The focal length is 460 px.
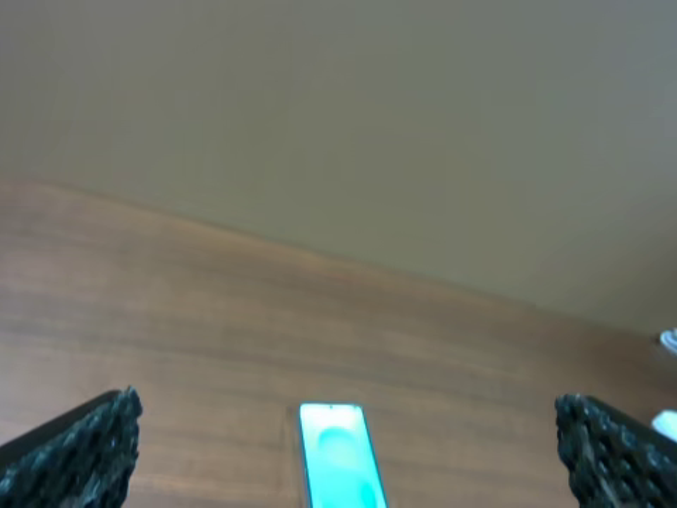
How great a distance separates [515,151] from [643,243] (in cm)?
29.5

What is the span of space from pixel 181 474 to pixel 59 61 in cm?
46.4

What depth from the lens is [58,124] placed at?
0.566m

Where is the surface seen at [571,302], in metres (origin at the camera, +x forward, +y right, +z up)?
(0.778, 0.407, -0.085)

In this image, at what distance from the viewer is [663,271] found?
74.8 centimetres

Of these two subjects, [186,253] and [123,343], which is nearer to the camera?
[123,343]

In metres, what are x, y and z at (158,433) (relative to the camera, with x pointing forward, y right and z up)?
(0.388, -0.151, -0.151)

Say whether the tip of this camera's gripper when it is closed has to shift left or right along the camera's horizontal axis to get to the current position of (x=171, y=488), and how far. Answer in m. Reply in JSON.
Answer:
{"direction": "left", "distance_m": 0.132}

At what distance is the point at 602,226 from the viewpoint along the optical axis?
0.689 m

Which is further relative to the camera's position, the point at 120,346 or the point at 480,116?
the point at 480,116

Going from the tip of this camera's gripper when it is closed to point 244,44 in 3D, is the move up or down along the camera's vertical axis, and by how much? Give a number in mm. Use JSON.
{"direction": "up", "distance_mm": 272}

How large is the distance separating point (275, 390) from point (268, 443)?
60 millimetres

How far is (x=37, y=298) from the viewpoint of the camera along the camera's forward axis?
46.0 cm

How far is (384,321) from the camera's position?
0.611 metres

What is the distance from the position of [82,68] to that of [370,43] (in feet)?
1.084

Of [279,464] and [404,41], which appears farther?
[404,41]

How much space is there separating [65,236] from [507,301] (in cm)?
64.9

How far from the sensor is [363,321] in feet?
1.957

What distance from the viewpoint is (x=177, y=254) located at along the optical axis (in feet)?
1.910

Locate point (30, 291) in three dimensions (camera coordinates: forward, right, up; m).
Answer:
(0.464, -0.307, -0.037)

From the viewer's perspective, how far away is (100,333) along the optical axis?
0.450 meters

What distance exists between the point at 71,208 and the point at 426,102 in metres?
0.468

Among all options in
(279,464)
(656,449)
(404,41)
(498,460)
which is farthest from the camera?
(404,41)

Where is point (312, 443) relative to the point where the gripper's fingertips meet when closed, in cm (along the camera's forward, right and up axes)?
(32.8, -2.7, -14.2)

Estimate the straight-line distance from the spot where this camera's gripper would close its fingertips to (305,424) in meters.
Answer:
0.367

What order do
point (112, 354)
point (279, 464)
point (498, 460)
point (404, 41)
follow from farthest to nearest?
1. point (404, 41)
2. point (498, 460)
3. point (112, 354)
4. point (279, 464)

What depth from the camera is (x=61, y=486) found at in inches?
3.03
